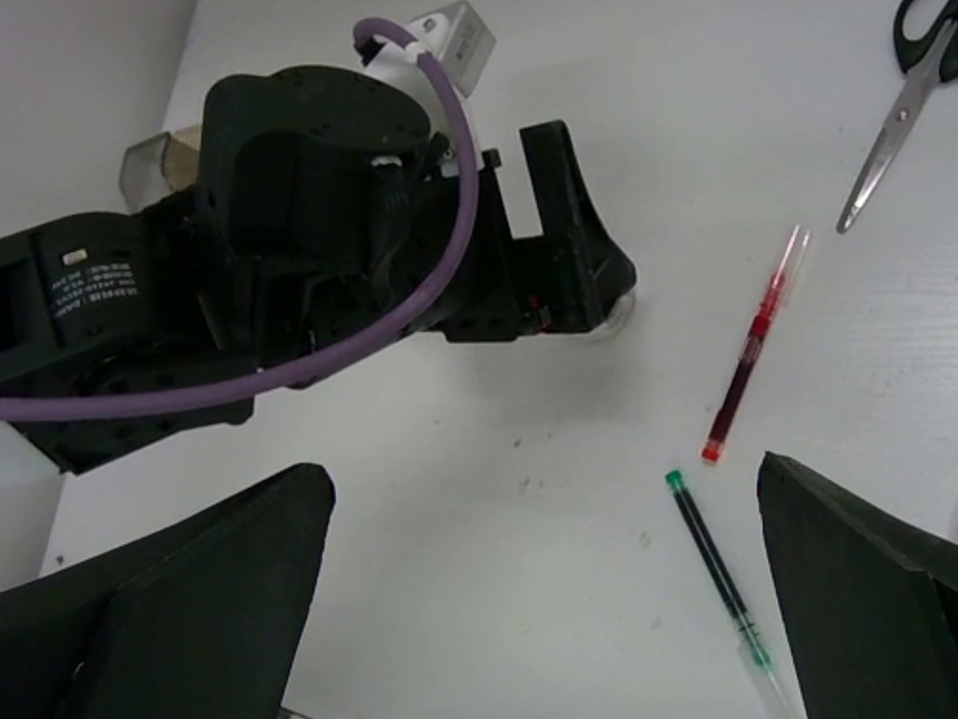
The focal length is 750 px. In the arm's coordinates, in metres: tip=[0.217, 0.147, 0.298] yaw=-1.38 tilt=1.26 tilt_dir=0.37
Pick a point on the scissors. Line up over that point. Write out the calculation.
Scissors: at (934, 59)
Spot straight below the gripper: (831, 571)
Error right in the picture ≈ 0.091 m
Error up in the picture ≈ 0.268 m
Picture right, in the arm's axes = (cos(yaw), sin(yaw)) = (cos(-1.38), sin(-1.38)) = (0.190, -0.982)
Picture up, in the arm's axes = (-sin(yaw), cos(yaw)) = (0.982, 0.190)
Move = error right × picture right + error up × picture up = 0.091 × (0.190, -0.982) + 0.268 × (0.982, 0.190) = (0.280, -0.038) m
Target = tip + move = (0.217, 0.147) + (0.280, -0.038) = (0.497, 0.109) m
Length of the move = √(0.280² + (-0.038)²) = 0.283 m
Lined up to begin with (within 0.02 m)? 0.283 ≥ 0.02, so no
